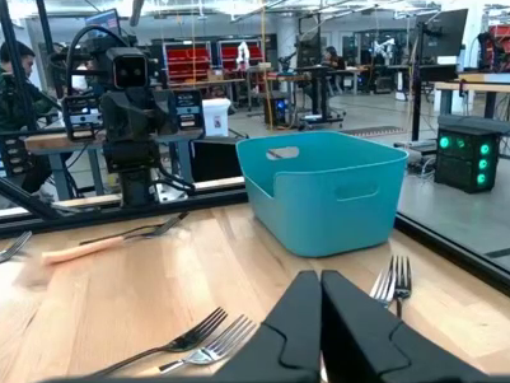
Can you tell how far the darker teal bin located at (322, 192) is from the camera, in cm? -> 48.7 cm.
Relative to where the hand is now, is the darker teal bin located at (322, 192) left or right? -> Right.
